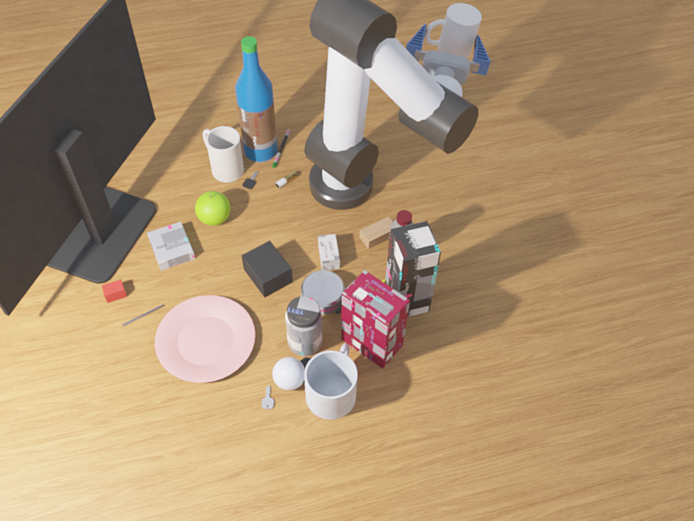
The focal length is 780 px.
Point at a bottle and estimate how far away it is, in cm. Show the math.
Location: (256, 106)
Opposite edges: (237, 100), (272, 97)
Size in pixels = sqrt((272 - 237)**2 + (100 - 97)**2) = 35 px
Physical size ~ 7.2 cm
Distance from the camera = focal length * physical size / size in pixels = 780 * 7.2 / 35 = 160.5 cm
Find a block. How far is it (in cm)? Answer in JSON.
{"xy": [113, 291], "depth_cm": 148.8}
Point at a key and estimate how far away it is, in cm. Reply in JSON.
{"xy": [250, 181], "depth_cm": 168.3}
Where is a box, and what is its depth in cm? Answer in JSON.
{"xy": [374, 318], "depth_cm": 131.9}
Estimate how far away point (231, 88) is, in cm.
185.4
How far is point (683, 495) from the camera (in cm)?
130.7
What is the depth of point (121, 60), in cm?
147.6
